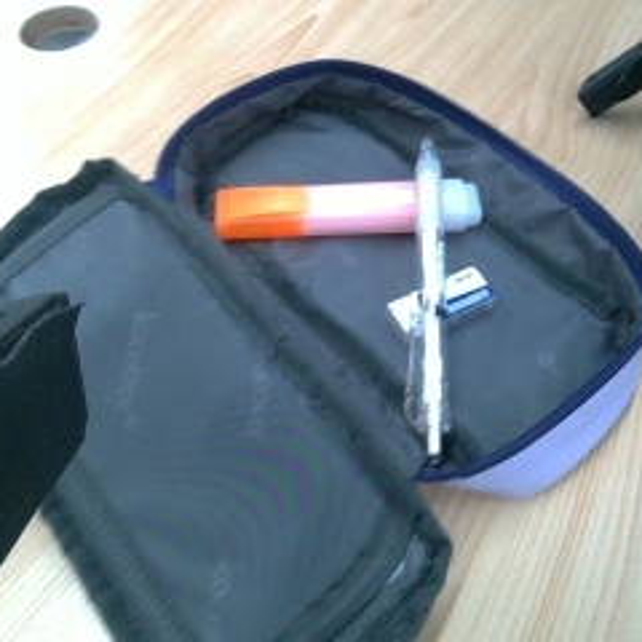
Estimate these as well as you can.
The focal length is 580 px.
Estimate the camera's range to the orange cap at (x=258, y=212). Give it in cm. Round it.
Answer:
26 centimetres.
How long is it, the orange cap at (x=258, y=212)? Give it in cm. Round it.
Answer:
4 centimetres.
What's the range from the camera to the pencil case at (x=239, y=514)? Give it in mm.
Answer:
191 millimetres.
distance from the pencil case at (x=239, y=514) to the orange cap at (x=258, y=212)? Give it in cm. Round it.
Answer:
13 centimetres.
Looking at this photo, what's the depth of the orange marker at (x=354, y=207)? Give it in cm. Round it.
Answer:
26 centimetres.
